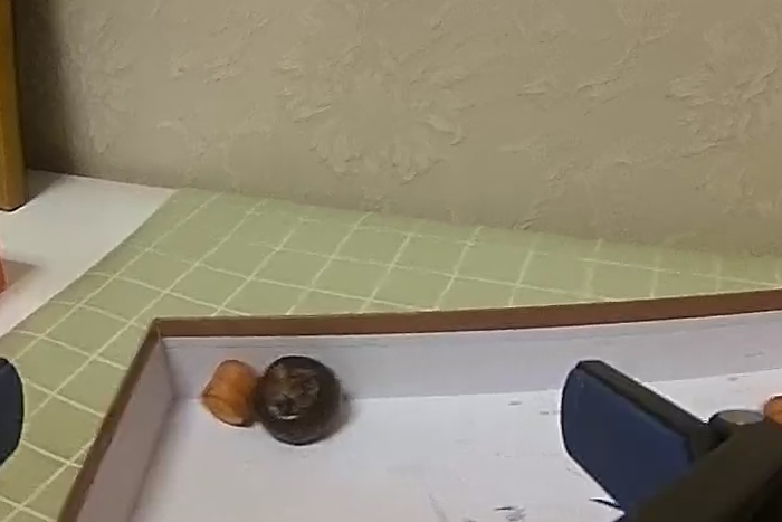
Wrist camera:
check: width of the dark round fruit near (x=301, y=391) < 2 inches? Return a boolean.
true
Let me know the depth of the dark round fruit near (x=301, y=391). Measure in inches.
13.6
